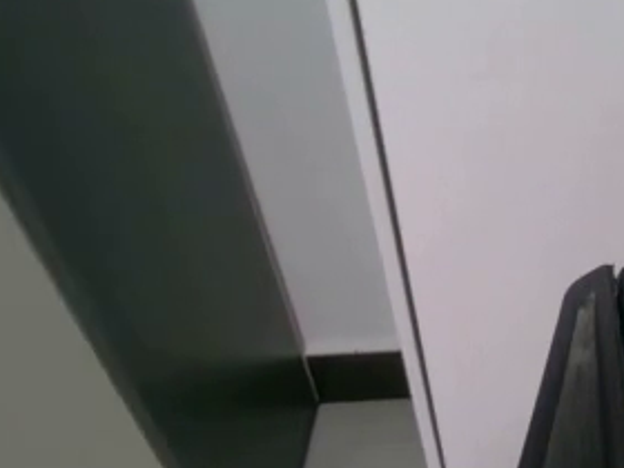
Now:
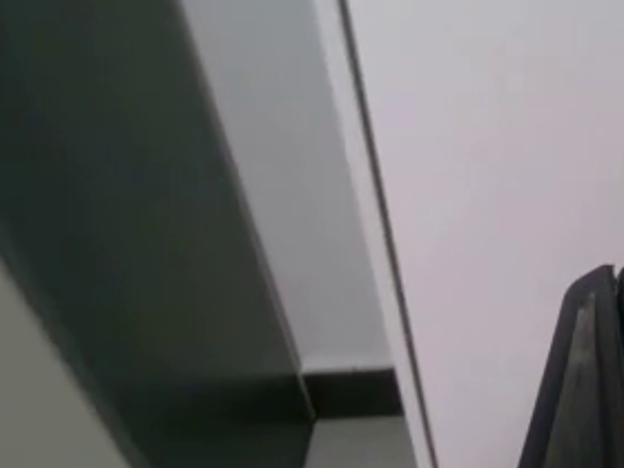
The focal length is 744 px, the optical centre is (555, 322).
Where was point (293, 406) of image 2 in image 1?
[297, 389]
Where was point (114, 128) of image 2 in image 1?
[127, 114]
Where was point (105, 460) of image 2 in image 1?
[121, 432]
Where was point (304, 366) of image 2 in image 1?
[308, 349]
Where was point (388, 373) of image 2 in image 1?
[394, 356]
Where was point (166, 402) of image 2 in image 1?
[177, 378]
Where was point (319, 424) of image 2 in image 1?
[324, 407]
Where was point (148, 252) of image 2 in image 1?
[159, 234]
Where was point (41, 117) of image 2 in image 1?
[59, 101]
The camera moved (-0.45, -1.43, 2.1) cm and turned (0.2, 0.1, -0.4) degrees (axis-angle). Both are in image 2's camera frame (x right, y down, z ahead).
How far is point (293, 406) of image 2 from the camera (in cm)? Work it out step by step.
In image 1: (297, 389)
Lens distortion: small
With the camera's turn undone = (297, 389) rotated by (-0.2, -0.1, 0.4) degrees = (295, 390)
Parallax in y = 390 - 406 = -16 px
Pixels from centre = 390 - 322 = 68 px
Depth = (focal length * move down - pixels from centre * move ahead) / parallax = (744 * (-1.43) - 68 * 2.1) / (-16) = (-1063.92 - 142.8) / (-16) = -1206.72 / (-16) = 75.4 cm
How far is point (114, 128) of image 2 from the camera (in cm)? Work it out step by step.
In image 1: (127, 114)
Lens distortion: small
With the camera's turn undone = (127, 114) rotated by (-0.2, -0.1, 0.4) degrees = (127, 114)
Parallax in y = 114 - 128 = -14 px
Pixels from centre = 114 - 322 = -208 px
Depth = (focal length * move down - pixels from centre * move ahead) / parallax = (744 * (-1.43) - (-208) * 2.1) / (-14) = (-1063.92 - (-436.8)) / (-14) = -627.12 / (-14) = 44.8 cm
